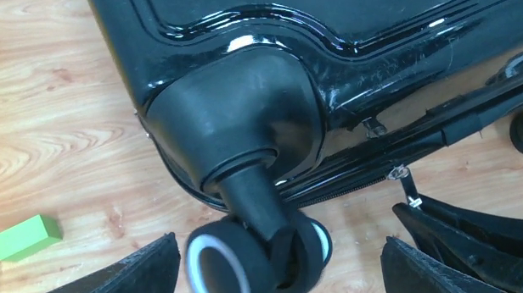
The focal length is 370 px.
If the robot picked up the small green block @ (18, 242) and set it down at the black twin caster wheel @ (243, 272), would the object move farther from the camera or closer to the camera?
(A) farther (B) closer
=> (B)
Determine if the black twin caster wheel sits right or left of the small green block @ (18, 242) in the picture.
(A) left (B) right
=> (B)
